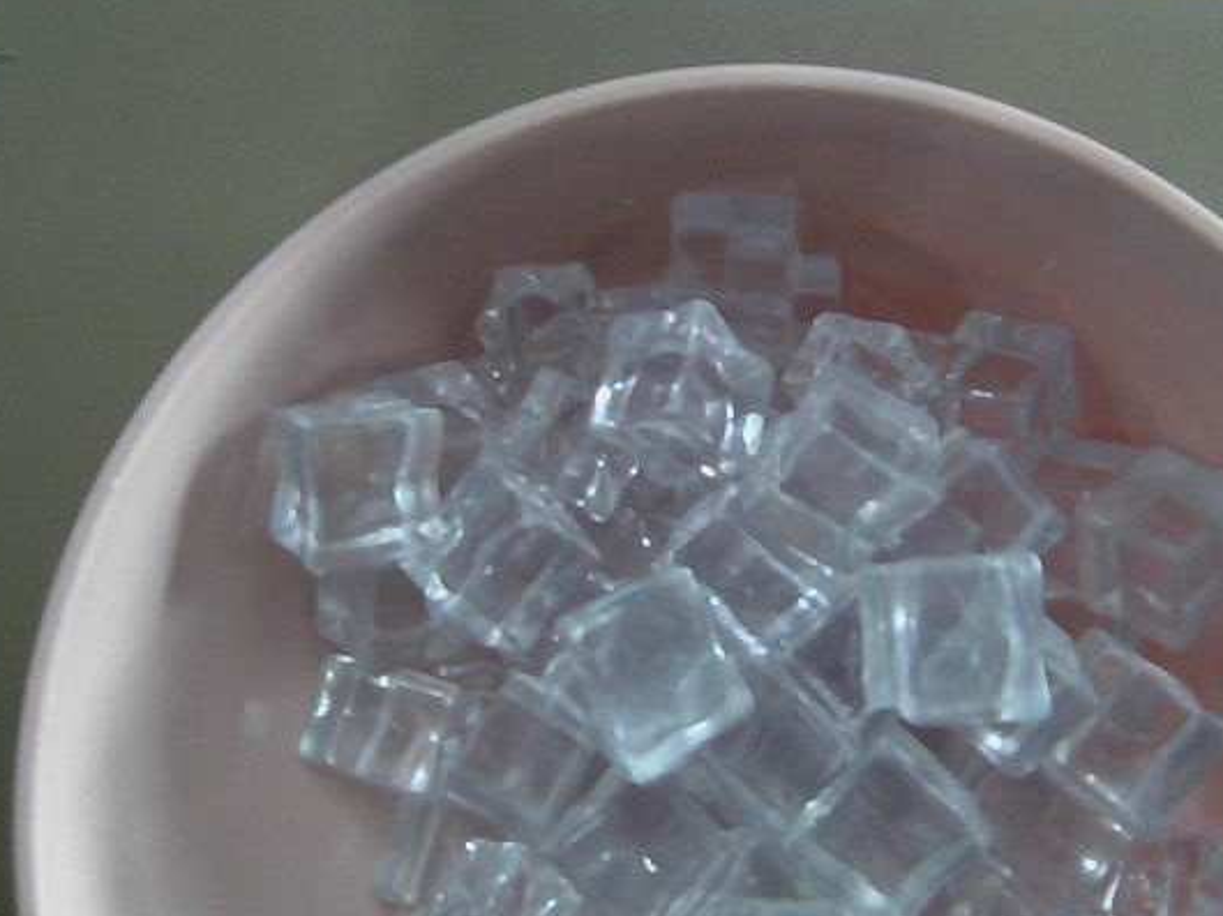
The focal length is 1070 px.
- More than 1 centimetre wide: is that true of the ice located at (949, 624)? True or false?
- True.
